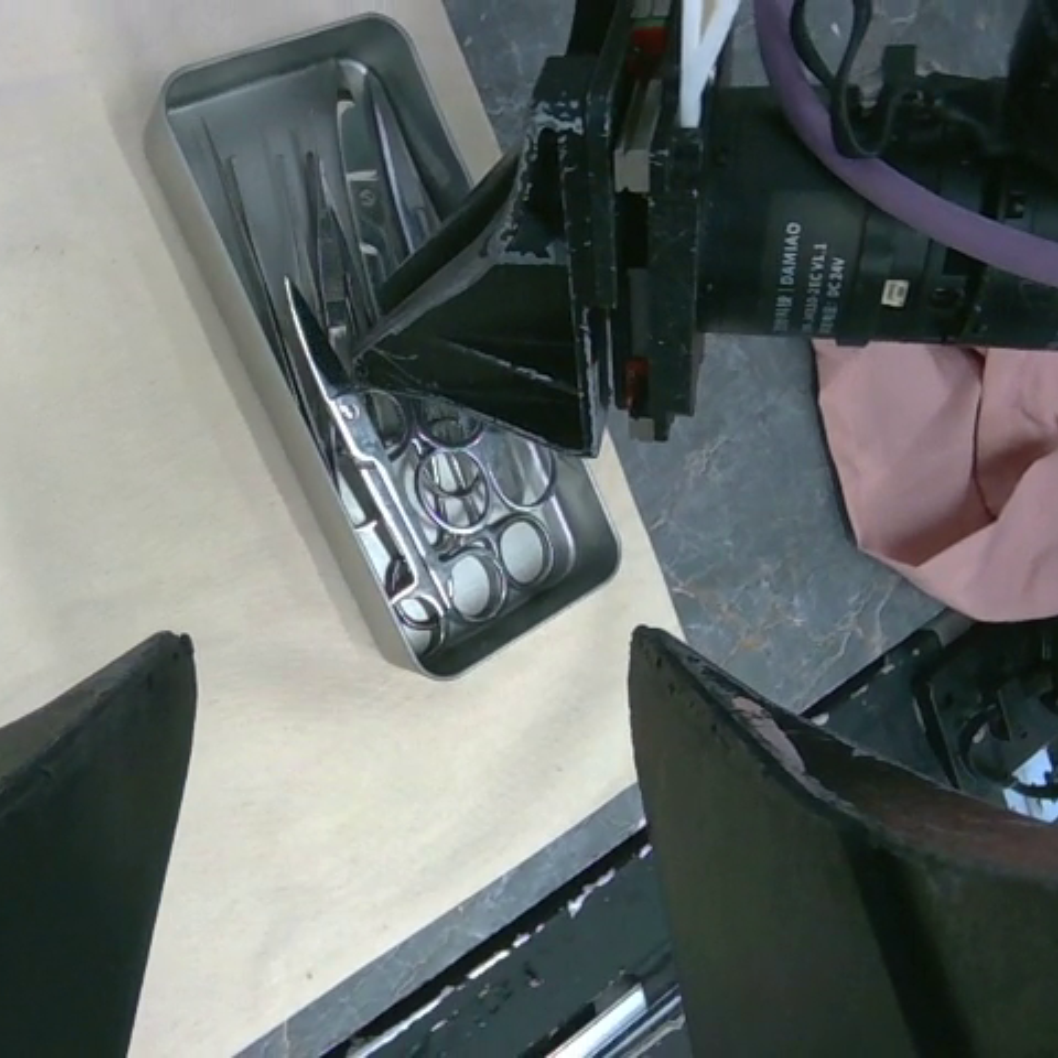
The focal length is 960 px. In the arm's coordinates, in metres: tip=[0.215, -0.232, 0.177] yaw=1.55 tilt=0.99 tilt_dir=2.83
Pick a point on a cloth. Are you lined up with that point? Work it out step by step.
Cloth: pixel (1045, 501)
Where the gripper would land if lowered straight down: (201, 615)
Offset right in the picture ≈ 0.365 m
Offset up in the picture ≈ 0.044 m
Picture right, in the arm's axes = (cos(yaw), sin(yaw)) = (cos(1.55), sin(1.55)) = (0.021, 1.000)
Picture up, in the arm's axes = (-sin(yaw), cos(yaw)) = (-1.000, 0.021)
Move = offset right * picture right + offset up * picture up = 0.365 * (0.021, 1.000) + 0.044 * (-1.000, 0.021) = (-0.036, 0.366) m
Goal = tip + move = (0.215, -0.232) + (-0.036, 0.366) = (0.179, 0.134) m
Length of the move = sqrt((-0.036)^2 + 0.366^2) = 0.368 m
Lined up (within 0.02 m)? 0.368 >= 0.02, so no
